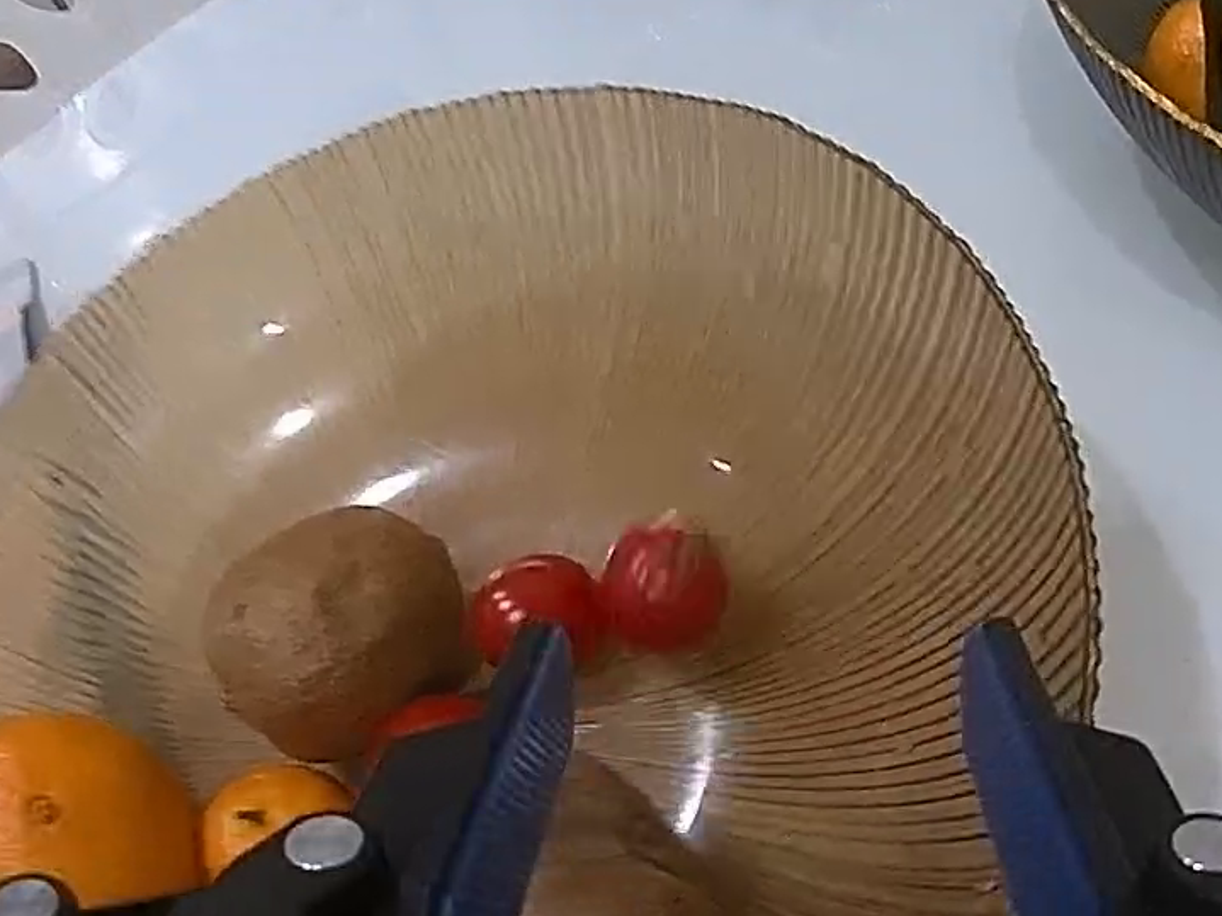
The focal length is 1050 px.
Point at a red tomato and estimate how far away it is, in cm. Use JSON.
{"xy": [658, 587], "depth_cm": 20.5}
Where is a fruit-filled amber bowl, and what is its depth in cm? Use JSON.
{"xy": [517, 318], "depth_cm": 26.2}
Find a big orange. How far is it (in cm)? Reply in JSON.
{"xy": [55, 794], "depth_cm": 15.8}
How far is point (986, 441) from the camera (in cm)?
17.7
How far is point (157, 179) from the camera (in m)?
0.424
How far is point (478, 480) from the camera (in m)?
0.259
